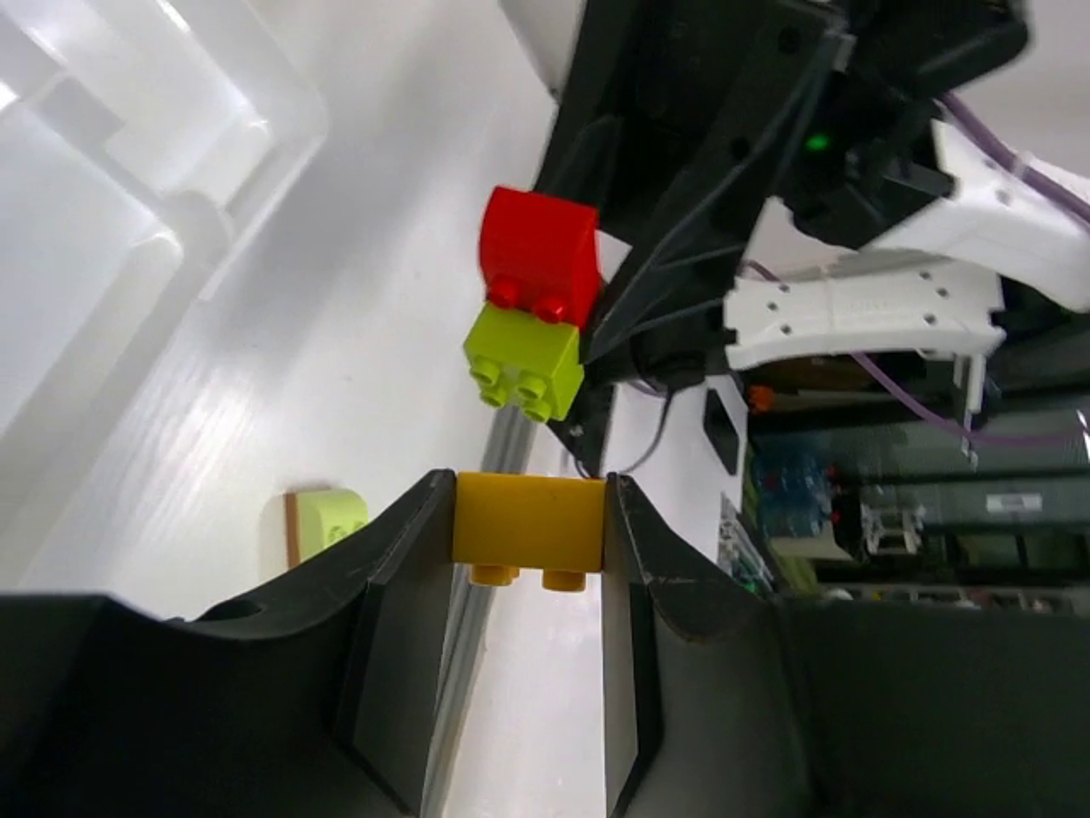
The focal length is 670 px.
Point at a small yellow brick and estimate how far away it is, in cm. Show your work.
Location: (528, 520)
Edges: (527, 567), (533, 475)
Size in pixels = sqrt((533 - 527)**2 + (567 - 475)**2) = 92 px
True size ~ 1.9 cm
Distance = focal length * true size / size in pixels = 670 * 1.9 / 92 = 13.8 cm
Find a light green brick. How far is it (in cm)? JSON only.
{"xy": [523, 358], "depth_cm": 20.5}
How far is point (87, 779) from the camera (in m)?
0.035
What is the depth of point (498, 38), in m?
0.575
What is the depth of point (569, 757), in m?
0.553
